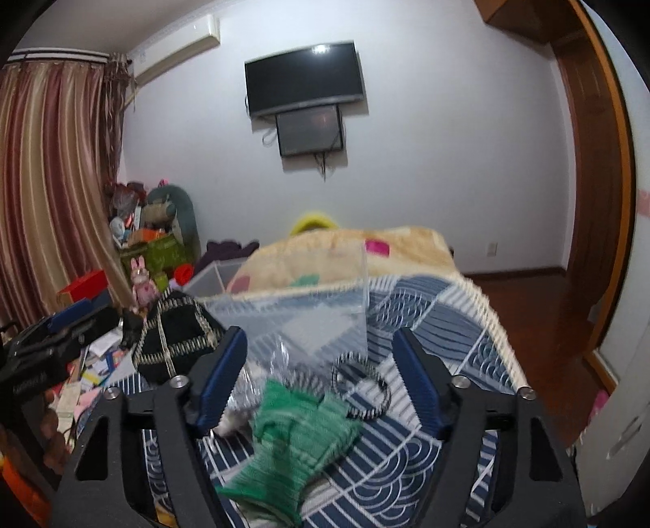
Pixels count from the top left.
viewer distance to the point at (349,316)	8.6 inches.
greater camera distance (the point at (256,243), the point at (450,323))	The point at (256,243).
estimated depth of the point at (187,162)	61.8 inches.
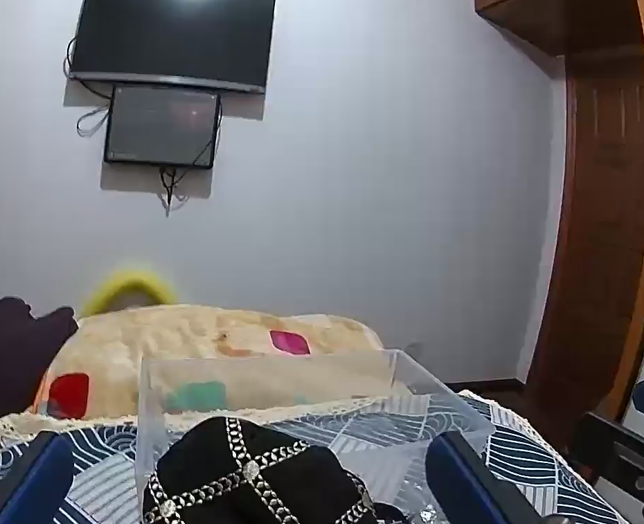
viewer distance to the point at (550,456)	13.6 inches.
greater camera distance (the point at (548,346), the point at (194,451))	The point at (548,346).
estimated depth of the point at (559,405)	79.1 inches.
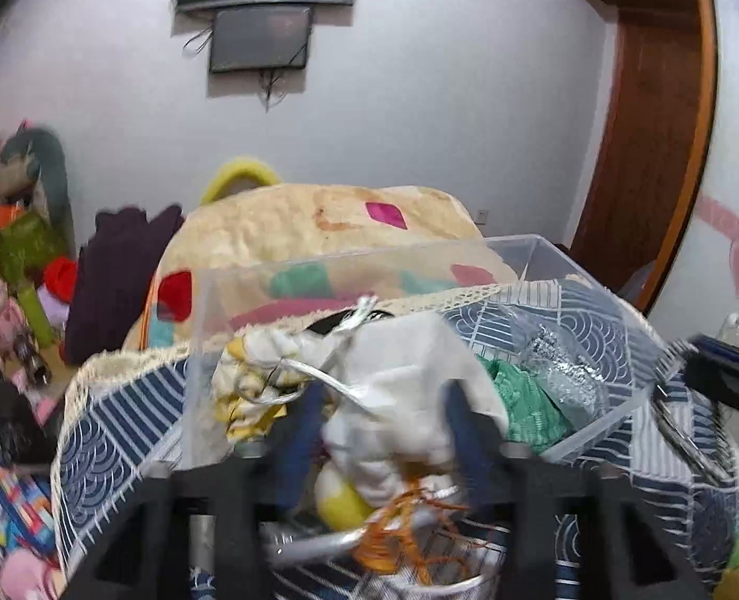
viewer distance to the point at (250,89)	41.5 inches.
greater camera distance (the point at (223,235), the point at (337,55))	The point at (337,55).
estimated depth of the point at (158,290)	18.5 inches.
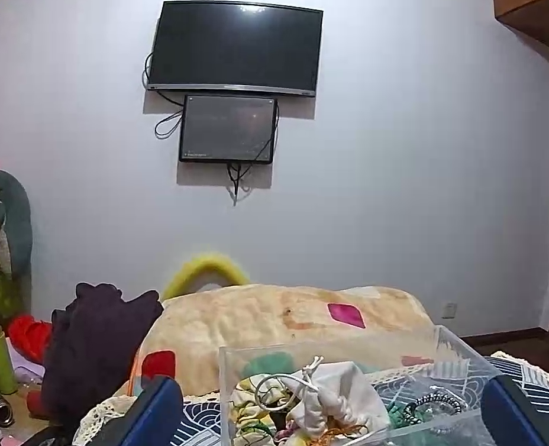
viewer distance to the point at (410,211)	67.2 inches.
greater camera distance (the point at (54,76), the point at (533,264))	The point at (533,264).
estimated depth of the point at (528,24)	61.7 inches.
